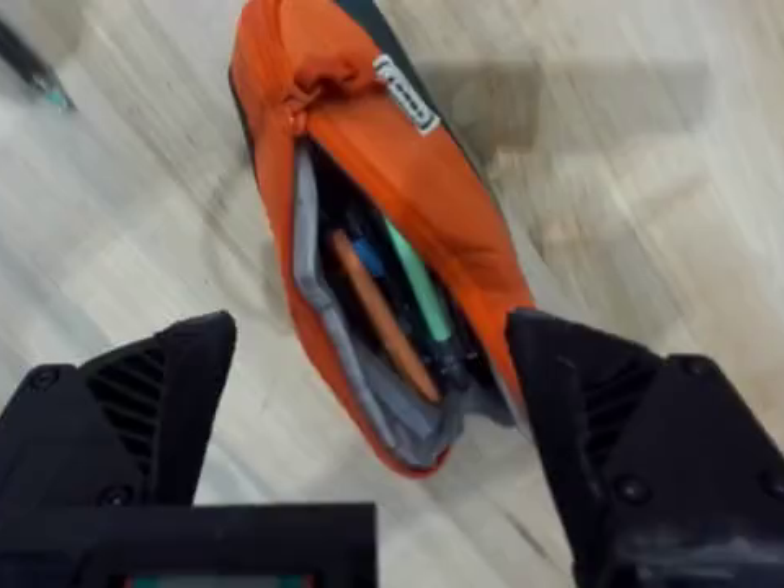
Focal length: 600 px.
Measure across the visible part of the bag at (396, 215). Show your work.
Physical span ~ 9.1 cm
Edges: (278, 260), (480, 184)
Span in pixels = sqrt((480 - 278)**2 + (260 - 184)**2) = 216 px
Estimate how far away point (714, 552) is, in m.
0.10
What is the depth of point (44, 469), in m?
0.11
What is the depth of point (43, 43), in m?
0.29
